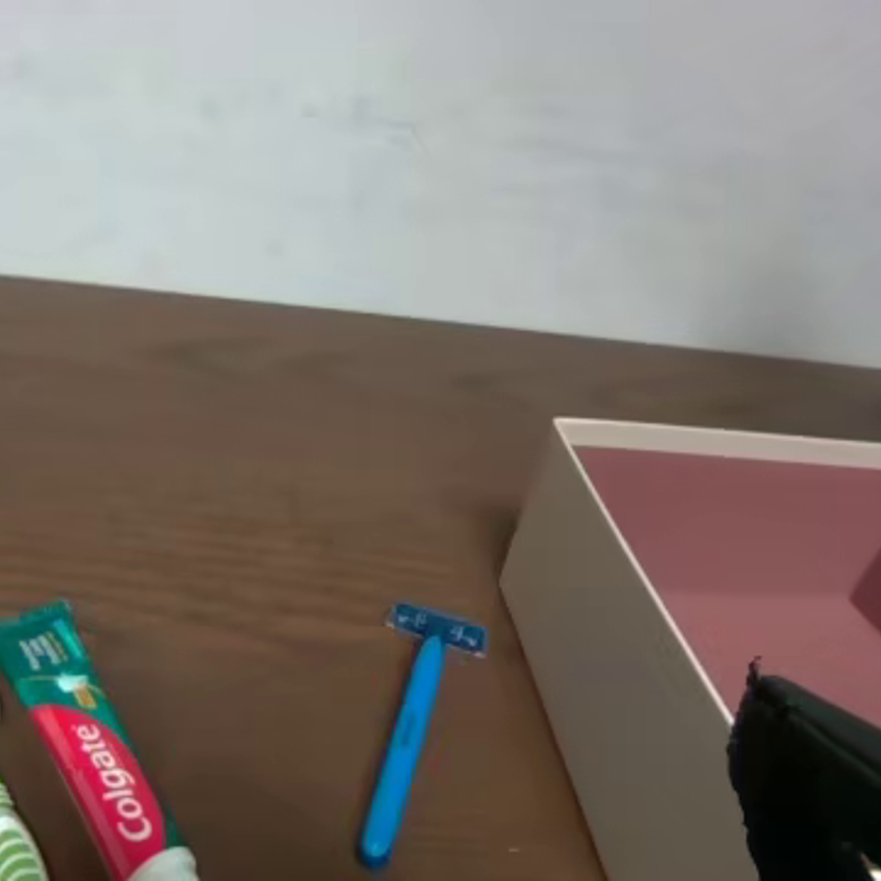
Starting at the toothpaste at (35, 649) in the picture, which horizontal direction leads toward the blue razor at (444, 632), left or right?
Right

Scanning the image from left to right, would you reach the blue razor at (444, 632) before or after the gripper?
After

